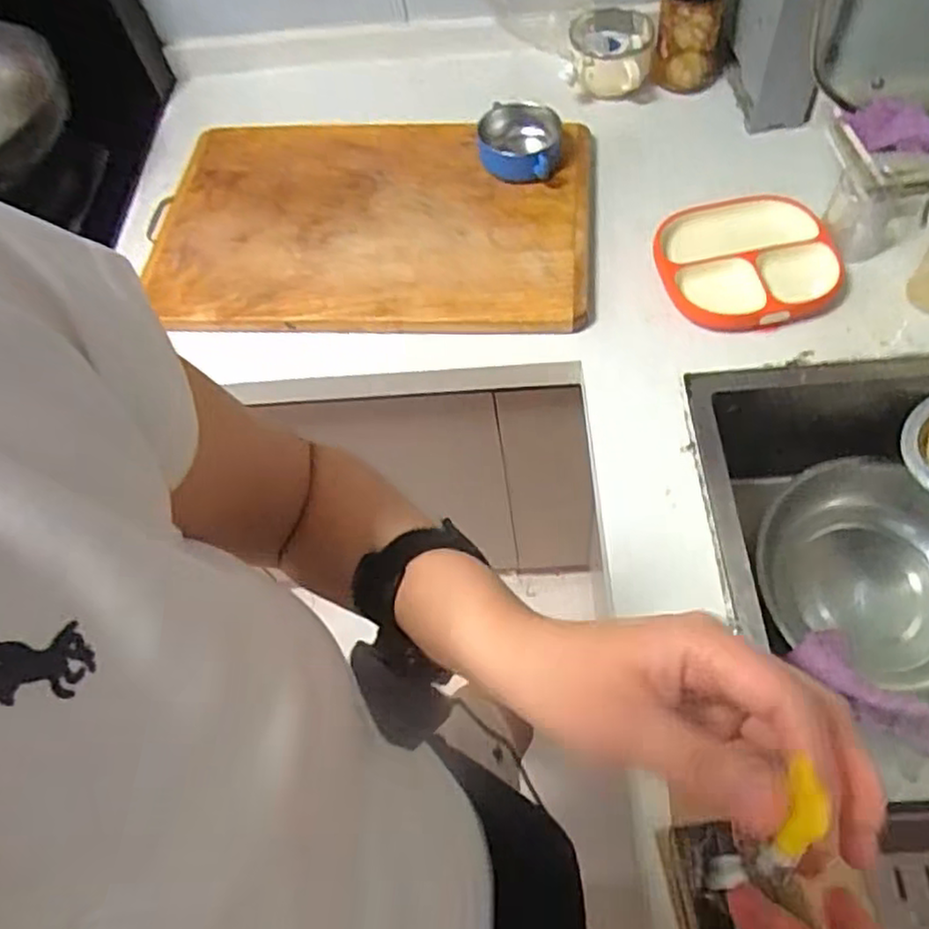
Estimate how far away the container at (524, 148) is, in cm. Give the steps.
Edge pixels: (476, 141), (563, 141)
Real size ≈ 11.2 cm
Size in pixels = 563 - 476 = 87 px
Focal length ≈ 690 px
Distance = focal length * real size / size in pixels = 690 * 11.2 / 87 = 88.8 cm
